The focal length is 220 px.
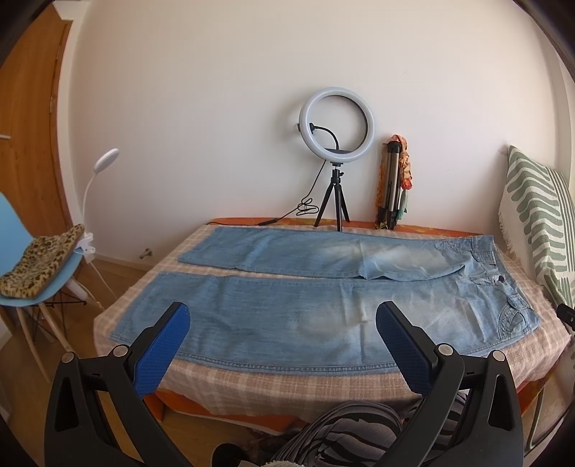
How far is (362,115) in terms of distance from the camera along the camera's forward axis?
0.621 meters

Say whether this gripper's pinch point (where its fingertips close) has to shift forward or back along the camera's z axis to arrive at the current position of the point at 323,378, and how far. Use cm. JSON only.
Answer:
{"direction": "forward", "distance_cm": 13.8}

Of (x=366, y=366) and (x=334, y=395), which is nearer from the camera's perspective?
(x=334, y=395)

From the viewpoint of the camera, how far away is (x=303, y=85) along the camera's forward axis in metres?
0.622

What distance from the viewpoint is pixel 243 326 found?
1.193 feet

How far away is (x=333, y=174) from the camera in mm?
682

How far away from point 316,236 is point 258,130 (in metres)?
0.429

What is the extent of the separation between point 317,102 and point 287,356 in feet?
2.338

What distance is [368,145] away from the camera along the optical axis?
639 mm

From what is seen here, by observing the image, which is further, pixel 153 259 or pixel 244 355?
pixel 153 259

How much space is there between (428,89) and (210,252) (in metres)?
0.921

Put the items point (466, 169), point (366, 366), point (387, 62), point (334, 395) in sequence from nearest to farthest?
1. point (334, 395)
2. point (366, 366)
3. point (387, 62)
4. point (466, 169)

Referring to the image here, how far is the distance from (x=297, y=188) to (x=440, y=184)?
55.6cm

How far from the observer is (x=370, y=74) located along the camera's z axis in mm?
554

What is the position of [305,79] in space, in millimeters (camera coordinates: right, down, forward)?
(75, -539, 609)

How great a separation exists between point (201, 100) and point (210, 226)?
50.8cm

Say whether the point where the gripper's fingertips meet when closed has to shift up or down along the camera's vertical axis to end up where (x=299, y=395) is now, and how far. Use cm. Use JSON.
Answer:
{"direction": "down", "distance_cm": 18.3}

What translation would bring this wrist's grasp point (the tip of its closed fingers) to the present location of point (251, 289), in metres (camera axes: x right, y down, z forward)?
(-0.067, 0.074, 0.326)

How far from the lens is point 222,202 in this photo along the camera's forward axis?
879 mm

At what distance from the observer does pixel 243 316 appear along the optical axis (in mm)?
387

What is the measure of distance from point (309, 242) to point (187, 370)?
0.470 metres

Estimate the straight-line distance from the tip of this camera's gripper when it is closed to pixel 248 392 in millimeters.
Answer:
234

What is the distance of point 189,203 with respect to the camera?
0.913 m

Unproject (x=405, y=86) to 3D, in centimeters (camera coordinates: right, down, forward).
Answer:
(41.8, -52.2, 54.1)

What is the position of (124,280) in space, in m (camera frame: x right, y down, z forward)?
(-0.986, 0.259, 1.094)

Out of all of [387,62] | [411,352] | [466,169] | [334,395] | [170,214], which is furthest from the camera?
[170,214]

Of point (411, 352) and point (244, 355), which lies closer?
point (411, 352)
